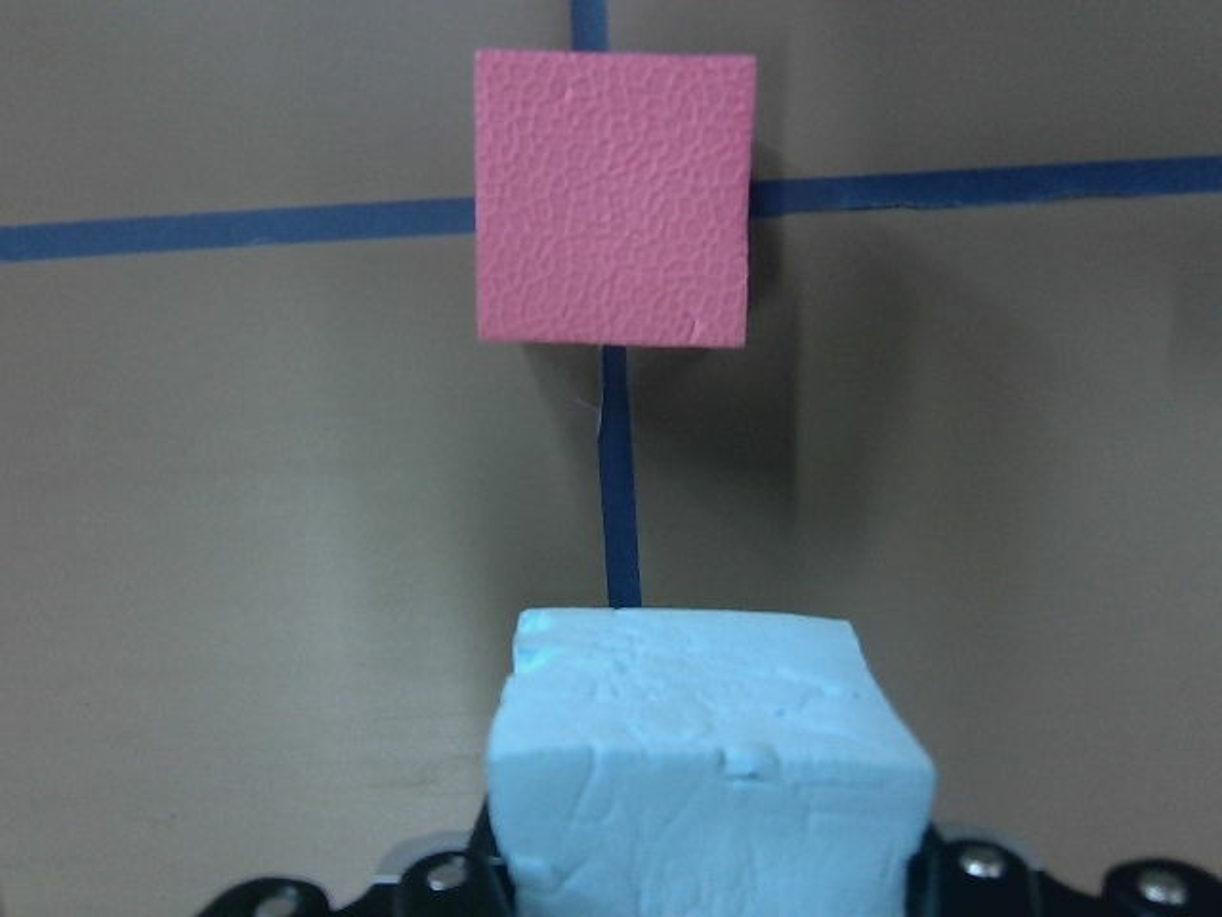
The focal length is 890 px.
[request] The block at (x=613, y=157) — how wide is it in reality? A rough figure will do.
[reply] around 6 centimeters
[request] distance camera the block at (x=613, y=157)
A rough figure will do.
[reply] around 19 centimeters
